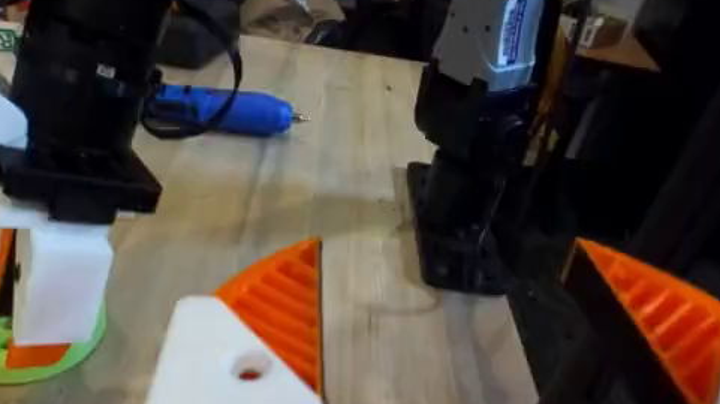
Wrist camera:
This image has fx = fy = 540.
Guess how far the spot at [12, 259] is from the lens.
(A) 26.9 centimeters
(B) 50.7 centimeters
A
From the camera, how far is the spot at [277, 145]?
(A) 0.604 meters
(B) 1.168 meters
A
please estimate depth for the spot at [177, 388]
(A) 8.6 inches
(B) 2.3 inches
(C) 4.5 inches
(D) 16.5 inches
C
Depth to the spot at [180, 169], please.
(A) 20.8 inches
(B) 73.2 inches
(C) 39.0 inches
A
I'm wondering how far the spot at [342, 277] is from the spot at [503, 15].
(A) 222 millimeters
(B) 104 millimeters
A
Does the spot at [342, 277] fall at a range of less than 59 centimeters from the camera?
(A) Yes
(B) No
A
